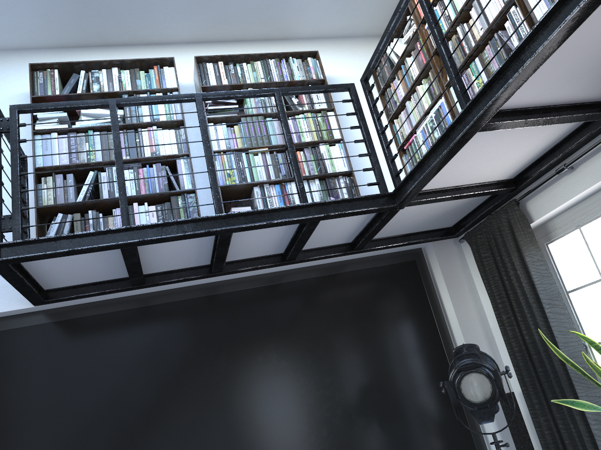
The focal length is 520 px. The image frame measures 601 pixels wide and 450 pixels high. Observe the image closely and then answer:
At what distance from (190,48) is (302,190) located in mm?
2112

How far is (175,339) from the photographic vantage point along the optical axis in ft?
11.8

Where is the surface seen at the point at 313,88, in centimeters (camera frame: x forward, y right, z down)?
(341, 8, -76)

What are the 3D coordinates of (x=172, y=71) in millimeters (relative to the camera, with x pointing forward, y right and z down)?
(4041, -996, -1035)

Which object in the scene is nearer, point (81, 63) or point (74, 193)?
point (74, 193)

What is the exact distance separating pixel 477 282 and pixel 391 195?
1.38 m

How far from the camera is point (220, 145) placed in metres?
3.85

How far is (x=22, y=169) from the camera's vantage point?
3.32 metres

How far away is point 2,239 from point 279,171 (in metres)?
1.87

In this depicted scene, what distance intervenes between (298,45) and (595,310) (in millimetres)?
3185

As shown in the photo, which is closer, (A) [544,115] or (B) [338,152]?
(A) [544,115]

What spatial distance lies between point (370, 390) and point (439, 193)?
1.52 m

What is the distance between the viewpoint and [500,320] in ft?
12.1

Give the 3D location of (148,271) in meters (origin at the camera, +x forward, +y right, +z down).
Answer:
(3.50, -1.03, 0.45)

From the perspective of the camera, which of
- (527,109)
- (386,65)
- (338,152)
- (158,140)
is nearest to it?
(527,109)

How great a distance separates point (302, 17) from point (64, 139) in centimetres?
223

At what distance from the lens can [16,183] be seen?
2.75 meters

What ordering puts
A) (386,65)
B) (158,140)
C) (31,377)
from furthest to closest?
(386,65) > (158,140) > (31,377)

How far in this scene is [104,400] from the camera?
3.35 m

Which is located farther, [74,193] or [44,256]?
[74,193]

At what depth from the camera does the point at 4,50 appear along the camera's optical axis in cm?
410

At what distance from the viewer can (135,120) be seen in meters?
3.79

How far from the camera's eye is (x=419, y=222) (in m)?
3.89
